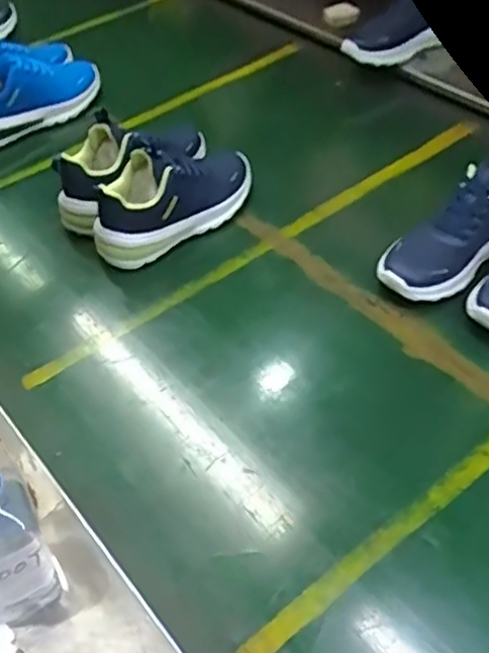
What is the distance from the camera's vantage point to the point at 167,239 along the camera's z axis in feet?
2.53

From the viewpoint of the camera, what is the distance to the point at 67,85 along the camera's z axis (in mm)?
960

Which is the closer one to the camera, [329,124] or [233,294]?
[233,294]

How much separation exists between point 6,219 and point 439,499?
24.16 inches

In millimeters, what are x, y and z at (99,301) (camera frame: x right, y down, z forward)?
(-169, -29, 771)

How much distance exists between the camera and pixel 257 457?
2.011 feet

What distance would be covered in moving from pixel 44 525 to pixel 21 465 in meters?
0.06

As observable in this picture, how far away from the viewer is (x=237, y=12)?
1.19m

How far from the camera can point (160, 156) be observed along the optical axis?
75.0 centimetres

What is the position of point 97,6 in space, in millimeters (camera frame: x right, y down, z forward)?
(-244, -526, 1122)

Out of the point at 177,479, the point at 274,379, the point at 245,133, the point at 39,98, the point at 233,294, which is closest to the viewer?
the point at 177,479

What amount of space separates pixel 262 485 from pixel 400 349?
0.21 m

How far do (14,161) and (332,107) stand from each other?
48.7cm

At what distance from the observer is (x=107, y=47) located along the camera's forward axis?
3.642 ft

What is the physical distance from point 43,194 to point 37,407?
33.8cm

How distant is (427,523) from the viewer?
0.56m

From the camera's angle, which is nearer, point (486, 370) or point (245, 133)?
point (486, 370)

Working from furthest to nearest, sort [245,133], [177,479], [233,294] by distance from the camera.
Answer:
[245,133] > [233,294] > [177,479]

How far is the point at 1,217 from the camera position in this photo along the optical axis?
852 millimetres

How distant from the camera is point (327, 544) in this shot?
0.55 metres

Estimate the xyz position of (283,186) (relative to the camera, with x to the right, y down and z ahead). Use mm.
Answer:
(56, -207, 1019)

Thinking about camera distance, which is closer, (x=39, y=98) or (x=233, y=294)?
(x=233, y=294)

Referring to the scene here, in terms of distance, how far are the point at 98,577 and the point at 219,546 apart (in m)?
0.10
